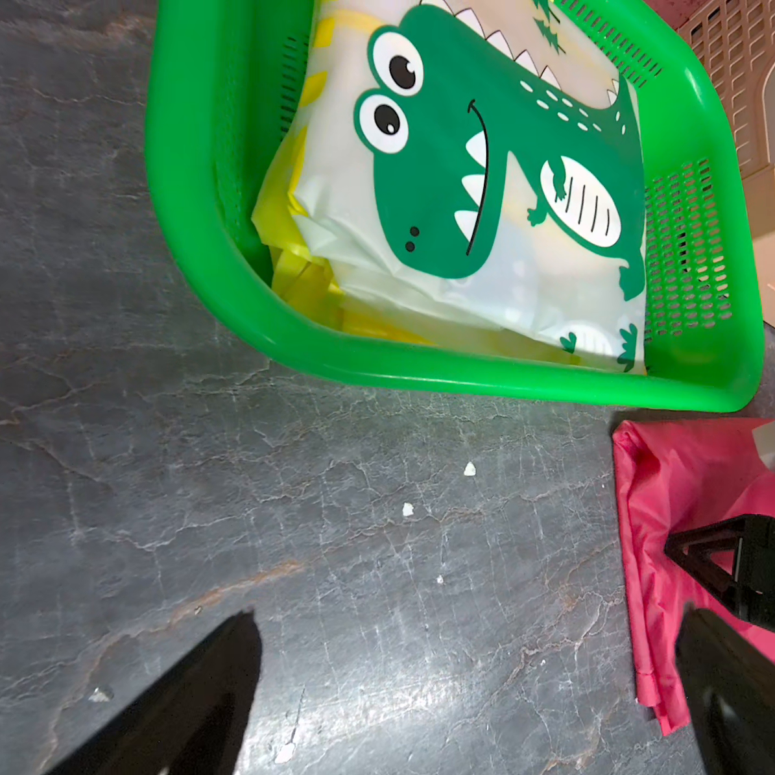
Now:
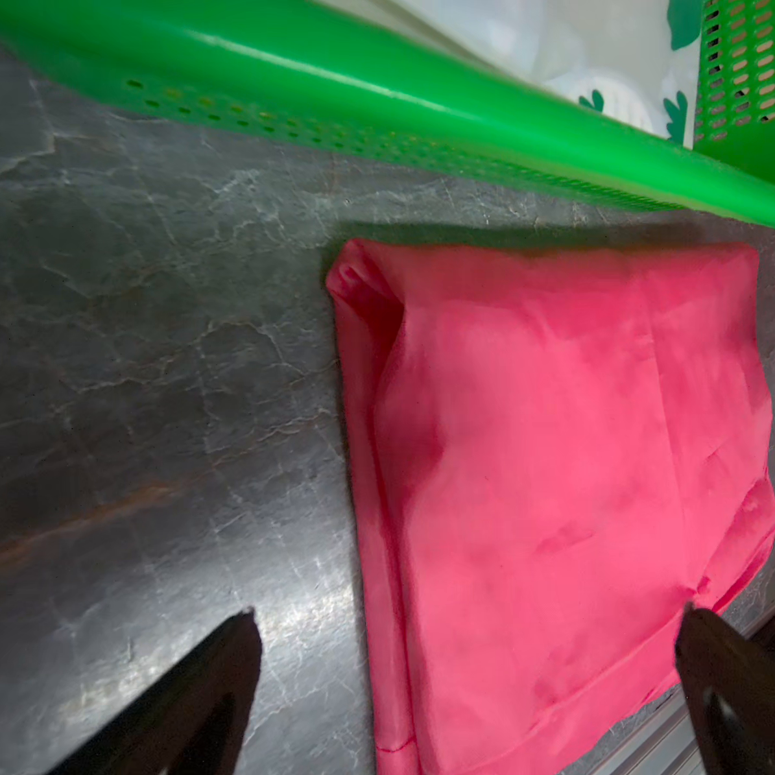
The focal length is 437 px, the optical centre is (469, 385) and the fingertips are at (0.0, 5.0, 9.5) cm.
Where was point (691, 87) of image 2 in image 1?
[639, 319]
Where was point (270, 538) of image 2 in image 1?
[349, 607]
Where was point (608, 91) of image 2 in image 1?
[579, 332]
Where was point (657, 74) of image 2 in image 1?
[615, 315]
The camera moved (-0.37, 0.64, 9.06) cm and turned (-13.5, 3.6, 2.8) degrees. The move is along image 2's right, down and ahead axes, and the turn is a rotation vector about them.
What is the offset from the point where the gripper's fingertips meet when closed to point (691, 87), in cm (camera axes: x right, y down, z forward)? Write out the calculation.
Same point in image 1: (639, 319)
Lens distortion: small, but non-square pixels can throw off triangulation
Depth ~ 18.6 cm
Right of the camera ~ 9.4 cm
Down from the camera ~ -11.9 cm
From the fingertips = (right, down, depth) - fingertips = (9.4, -11.9, 18.6) - (0.0, 5.0, 9.5) = (9.4, -16.9, 9.1) cm
Between the fingers? no
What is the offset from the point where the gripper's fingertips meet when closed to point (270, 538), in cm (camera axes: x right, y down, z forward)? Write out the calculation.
Same point in image 1: (349, 607)
Lens distortion: small
Without the rotation = (349, 607) rotated by (13.5, -3.6, -2.8) degrees = (338, 498)
Parallax in x = 338 - 270 = 68 px
Pixels from centre = 338 - 469 = -131 px
Depth = (focal length * move right - pixels from centre * move ahead) / parallax = (437 * (-0.37) - (-131) * 9.06) / 68 = (-161.69 - (-1186.86)) / 68 = 1025.17 / 68 = 15.1 cm
Right of the camera ~ -6.9 cm
Down from the camera ~ 5.0 cm
From the fingertips = (right, down, depth) - fingertips = (-6.9, 5.0, 15.1) - (0.0, 5.0, 9.5) = (-6.9, 0.0, 5.6) cm
Between the fingers? no
